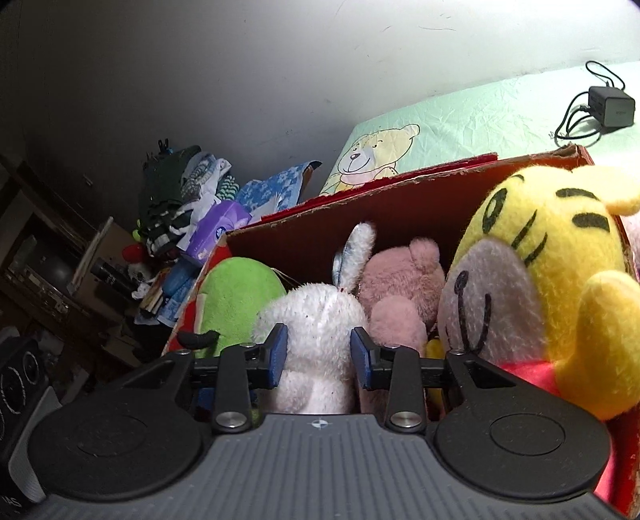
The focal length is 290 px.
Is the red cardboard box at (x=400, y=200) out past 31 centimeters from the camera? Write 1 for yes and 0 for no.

0

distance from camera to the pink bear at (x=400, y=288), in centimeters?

17.5 centimeters

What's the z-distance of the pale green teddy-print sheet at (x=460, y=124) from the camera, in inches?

15.4 inches

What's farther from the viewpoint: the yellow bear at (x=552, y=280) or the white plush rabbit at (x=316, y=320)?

the white plush rabbit

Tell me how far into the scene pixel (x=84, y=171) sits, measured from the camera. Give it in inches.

46.9 inches

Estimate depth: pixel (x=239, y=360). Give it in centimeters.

8.6 centimeters

